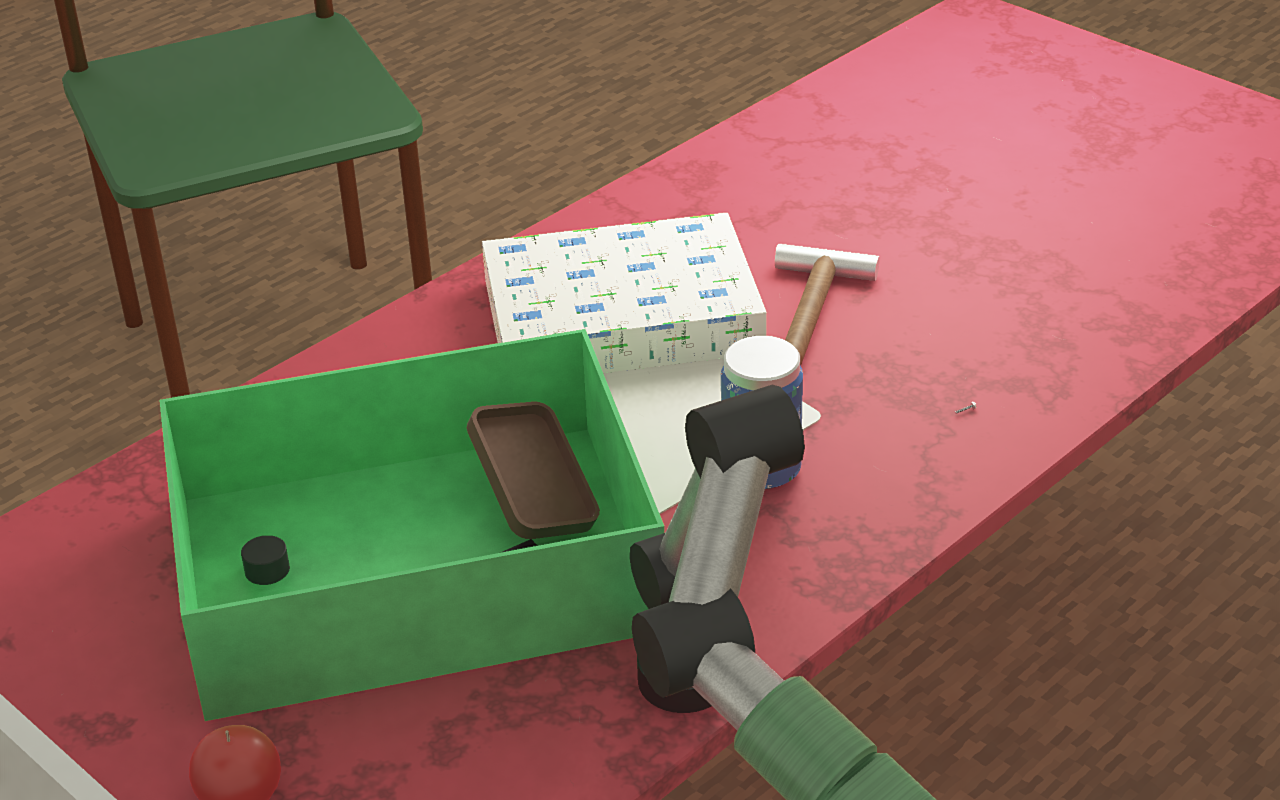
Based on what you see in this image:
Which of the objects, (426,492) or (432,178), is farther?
(432,178)

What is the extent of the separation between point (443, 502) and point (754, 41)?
2288mm

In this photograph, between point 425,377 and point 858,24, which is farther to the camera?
point 858,24

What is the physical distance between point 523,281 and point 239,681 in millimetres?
605

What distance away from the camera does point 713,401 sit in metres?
2.042

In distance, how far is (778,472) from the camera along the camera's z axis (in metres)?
1.913

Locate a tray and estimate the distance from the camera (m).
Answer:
(532, 470), 1.894 m

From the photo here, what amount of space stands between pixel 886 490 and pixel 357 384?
50.6 cm

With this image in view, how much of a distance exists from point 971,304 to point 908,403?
0.626ft

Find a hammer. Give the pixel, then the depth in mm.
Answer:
(819,283), 2161 mm

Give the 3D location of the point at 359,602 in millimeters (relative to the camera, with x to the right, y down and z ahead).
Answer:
(-230, 166, 1674)

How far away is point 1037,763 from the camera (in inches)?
97.78

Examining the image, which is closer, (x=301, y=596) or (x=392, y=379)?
(x=301, y=596)

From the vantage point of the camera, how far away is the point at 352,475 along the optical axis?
6.433ft

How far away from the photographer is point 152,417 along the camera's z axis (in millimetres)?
3100

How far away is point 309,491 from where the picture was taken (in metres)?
1.943

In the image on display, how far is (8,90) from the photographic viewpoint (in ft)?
12.991

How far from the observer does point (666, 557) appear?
160.8cm

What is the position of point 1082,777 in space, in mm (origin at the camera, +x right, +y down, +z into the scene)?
(533, 455, 2463)
